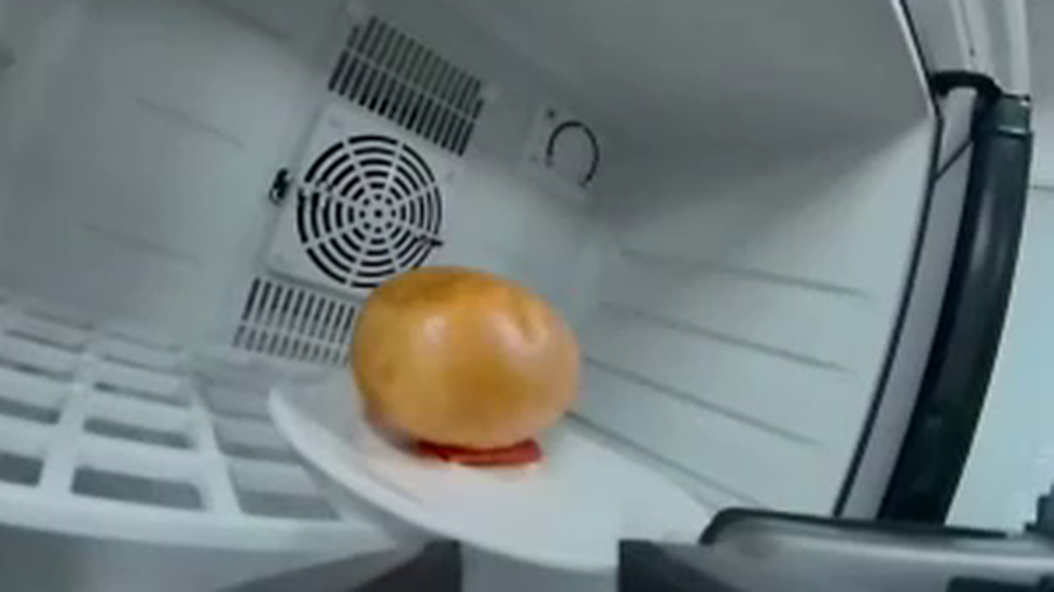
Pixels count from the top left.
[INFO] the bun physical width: 6.3 cm
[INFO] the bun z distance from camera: 13.6 cm
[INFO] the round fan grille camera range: 26.6 cm
